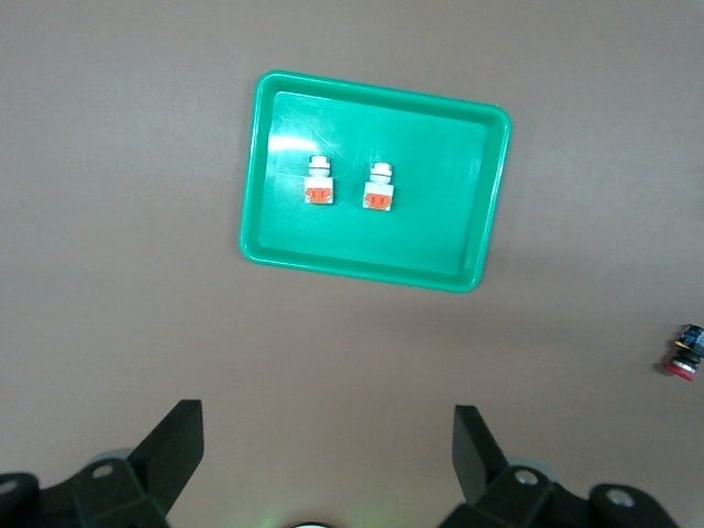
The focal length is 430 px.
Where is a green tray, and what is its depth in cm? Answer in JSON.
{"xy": [446, 145], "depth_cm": 58.4}
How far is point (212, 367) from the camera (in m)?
0.637
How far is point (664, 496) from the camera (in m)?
0.695
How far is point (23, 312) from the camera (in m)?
0.615
